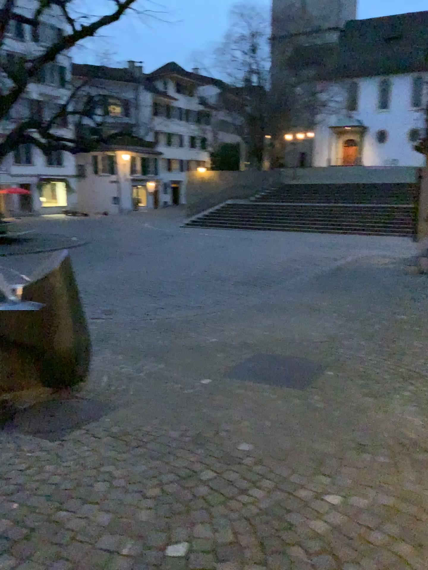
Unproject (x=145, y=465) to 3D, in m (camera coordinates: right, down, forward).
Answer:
(-0.39, 1.06, 2.68)

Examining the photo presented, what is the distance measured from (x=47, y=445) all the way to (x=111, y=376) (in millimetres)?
1416

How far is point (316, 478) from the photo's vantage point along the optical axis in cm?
254

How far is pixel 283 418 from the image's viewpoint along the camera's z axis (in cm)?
335

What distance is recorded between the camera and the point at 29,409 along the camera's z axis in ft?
12.0

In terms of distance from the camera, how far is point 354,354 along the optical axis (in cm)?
472

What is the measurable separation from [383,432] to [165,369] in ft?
7.05

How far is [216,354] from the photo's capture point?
493cm

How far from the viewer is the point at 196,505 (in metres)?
2.29

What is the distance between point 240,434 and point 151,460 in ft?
2.15

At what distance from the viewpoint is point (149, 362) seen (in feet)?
15.6

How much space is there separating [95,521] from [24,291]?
2352 millimetres

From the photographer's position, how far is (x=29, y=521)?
7.14 feet

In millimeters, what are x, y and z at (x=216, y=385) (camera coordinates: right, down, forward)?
(27, 920, 4082)

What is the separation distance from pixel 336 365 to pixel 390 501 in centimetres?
217

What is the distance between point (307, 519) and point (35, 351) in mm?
2649

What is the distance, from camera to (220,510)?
2252mm

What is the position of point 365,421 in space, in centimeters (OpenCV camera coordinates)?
(105, 98, 326)
